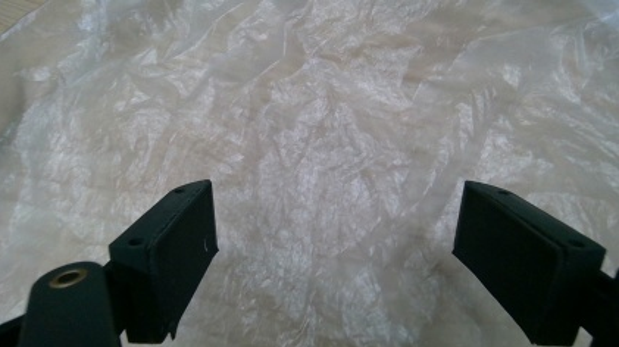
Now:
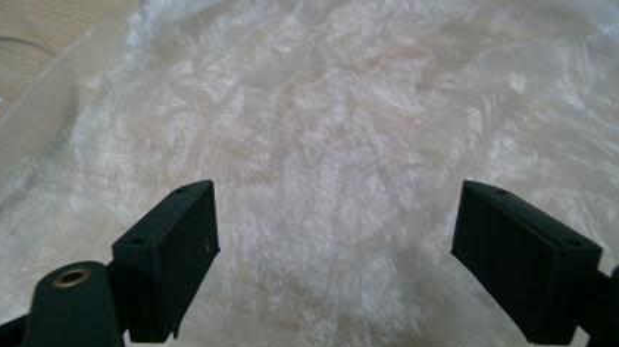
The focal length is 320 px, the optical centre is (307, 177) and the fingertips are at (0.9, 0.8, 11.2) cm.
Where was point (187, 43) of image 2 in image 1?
[150, 29]
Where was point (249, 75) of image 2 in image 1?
[220, 66]
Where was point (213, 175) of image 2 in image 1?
[180, 180]
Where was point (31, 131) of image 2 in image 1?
out of view
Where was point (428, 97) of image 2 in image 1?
[416, 91]
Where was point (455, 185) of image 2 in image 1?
[444, 190]
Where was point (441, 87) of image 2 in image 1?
[430, 80]
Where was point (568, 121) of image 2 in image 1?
[564, 117]
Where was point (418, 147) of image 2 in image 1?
[404, 147]
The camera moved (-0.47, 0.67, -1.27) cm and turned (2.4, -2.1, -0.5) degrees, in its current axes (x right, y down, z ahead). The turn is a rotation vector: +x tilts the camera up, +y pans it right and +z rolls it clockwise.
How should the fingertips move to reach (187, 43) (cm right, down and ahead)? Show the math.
Same point in image 1: (150, 29)
Lens distortion: small
Without the rotation = (150, 29) rotated by (-2.4, 2.1, 0.5) degrees = (168, 46)
Shift in x = 168 - 187 = -19 px
Pixels from centre = 168 - 307 = -139 px
Depth = (focal length * move right - pixels from centre * move ahead) / shift = (320 * (-0.47) - (-139) * (-1.27)) / (-19) = (-150.4 - 176.53) / (-19) = -326.93 / (-19) = 17.2 cm
Right of the camera = (x - centre x) * depth / focal length = (187 - 307) * 17.2 / 320 = -6.5 cm
Down from the camera = (y - centre y) * depth / focal length = (43 - 177) * 17.2 / 320 = -7.2 cm
From the fingertips = (right, down, depth) - fingertips = (-6.5, -7.2, 17.2) - (0.9, 0.8, 11.2) = (-7.4, -8.0, 6.0) cm
Would closing now pinch that exact spot? no
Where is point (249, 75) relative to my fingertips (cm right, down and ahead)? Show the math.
Same point in image 1: (220, 66)
Lens distortion: small
Without the rotation = (220, 66) rotated by (-2.4, 2.1, 0.5) degrees = (234, 81)
Shift in x = 234 - 249 = -15 px
Pixels from centre = 234 - 307 = -73 px
Depth = (focal length * move right - pixels from centre * move ahead) / shift = (320 * (-0.47) - (-73) * (-1.27)) / (-15) = (-150.4 - 92.71) / (-15) = -243.11 / (-15) = 16.2 cm
Right of the camera = (x - centre x) * depth / focal length = (249 - 307) * 16.2 / 320 = -2.9 cm
Down from the camera = (y - centre y) * depth / focal length = (75 - 177) * 16.2 / 320 = -5.2 cm
From the fingertips = (right, down, depth) - fingertips = (-2.9, -5.2, 16.2) - (0.9, 0.8, 11.2) = (-3.8, -6.0, 5.0) cm
Would closing now pinch that exact spot? no
